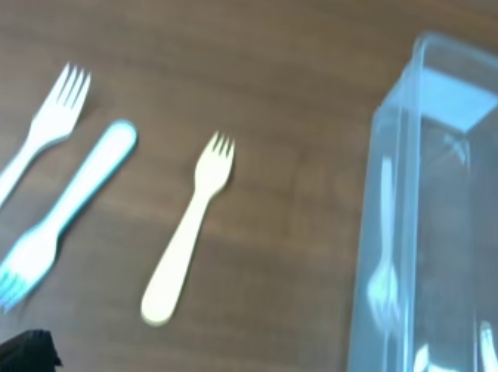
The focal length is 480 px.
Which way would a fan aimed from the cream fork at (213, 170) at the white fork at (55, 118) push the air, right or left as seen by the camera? left
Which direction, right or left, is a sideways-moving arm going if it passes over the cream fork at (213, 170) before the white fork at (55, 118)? left
